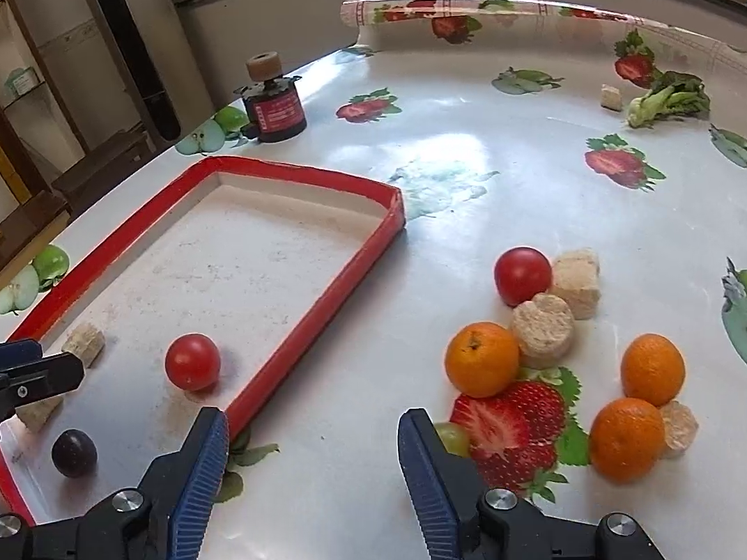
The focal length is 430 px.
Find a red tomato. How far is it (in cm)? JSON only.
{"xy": [191, 360], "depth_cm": 22.0}
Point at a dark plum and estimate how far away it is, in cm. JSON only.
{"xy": [73, 453], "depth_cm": 20.3}
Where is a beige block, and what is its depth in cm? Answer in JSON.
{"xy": [84, 343], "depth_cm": 26.2}
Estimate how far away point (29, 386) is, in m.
0.158
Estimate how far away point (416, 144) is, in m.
0.358
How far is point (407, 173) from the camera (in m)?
0.329
